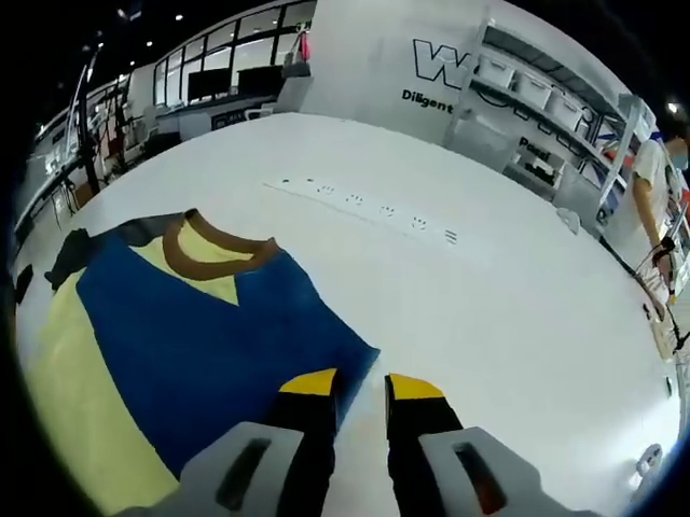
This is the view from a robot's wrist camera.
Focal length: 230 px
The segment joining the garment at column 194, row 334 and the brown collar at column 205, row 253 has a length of 8 cm.
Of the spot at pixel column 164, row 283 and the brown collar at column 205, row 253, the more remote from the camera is the brown collar at column 205, row 253.
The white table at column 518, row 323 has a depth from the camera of 18 cm.
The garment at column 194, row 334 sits 12 cm from the camera.
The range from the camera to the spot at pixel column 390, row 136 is 62 cm.
